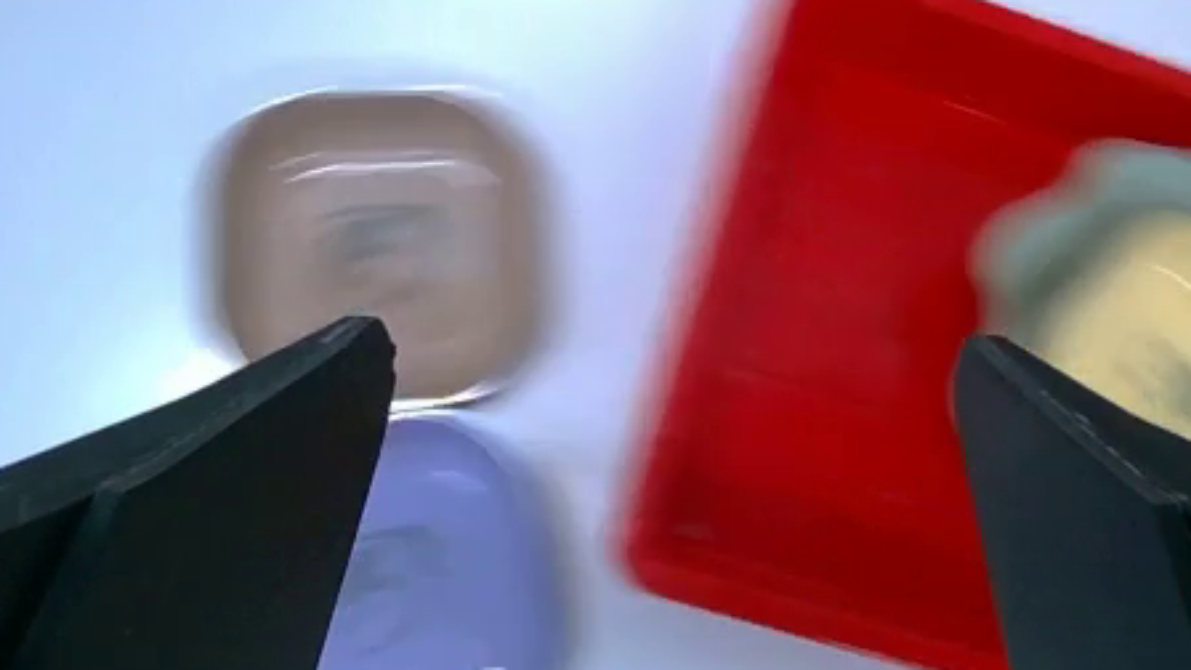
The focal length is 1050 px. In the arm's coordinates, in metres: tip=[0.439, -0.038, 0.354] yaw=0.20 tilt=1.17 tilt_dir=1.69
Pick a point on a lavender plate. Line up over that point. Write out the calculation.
Lavender plate: at (447, 644)
Spot straight below the gripper: (558, 472)
Offset right in the image ≈ -0.043 m
Offset up in the image ≈ -0.073 m
Image right, in the arm's axes = (cos(yaw), sin(yaw)) = (cos(0.20), sin(0.20)) = (0.980, 0.199)
Image up, in the arm's axes = (-sin(yaw), cos(yaw)) = (-0.199, 0.980)
Move = offset right · image right + offset up · image up = -0.043 · (0.980, 0.199) + (-0.073) · (-0.199, 0.980) = (-0.028, -0.080) m
New position = tip + move = (0.439, -0.038) + (-0.028, -0.080) = (0.411, -0.118) m
Distance to move = √((-0.028)² + (-0.080)²) = 0.085 m
Lined up already (within 0.02 m)? 0.085 ≥ 0.02, so no
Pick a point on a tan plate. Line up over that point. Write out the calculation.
Tan plate: at (386, 206)
Spot straight below the gripper: (558, 472)
Offset right in the image ≈ -0.086 m
Offset up in the image ≈ 0.119 m
Image right, in the arm's axes = (cos(yaw), sin(yaw)) = (cos(0.20), sin(0.20)) = (0.980, 0.199)
Image up, in the arm's axes = (-sin(yaw), cos(yaw)) = (-0.199, 0.980)
Move = offset right · image right + offset up · image up = -0.086 · (0.980, 0.199) + 0.119 · (-0.199, 0.980) = (-0.108, 0.100) m
New position = tip + move = (0.439, -0.038) + (-0.108, 0.100) = (0.331, 0.062) m
Distance to move = √((-0.108)² + 0.100²) = 0.147 m
Lined up already (within 0.02 m)? 0.147 ≥ 0.02, so no
